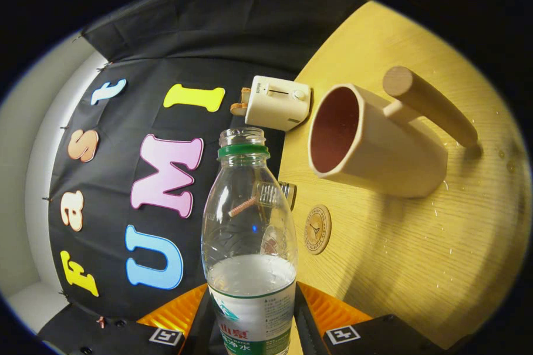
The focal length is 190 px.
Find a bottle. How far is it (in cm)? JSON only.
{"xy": [250, 246], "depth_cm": 10.2}
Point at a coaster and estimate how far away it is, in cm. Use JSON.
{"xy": [317, 229], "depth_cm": 35.8}
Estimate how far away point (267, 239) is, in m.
0.104
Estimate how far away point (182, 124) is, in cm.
71.5
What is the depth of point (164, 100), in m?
0.700
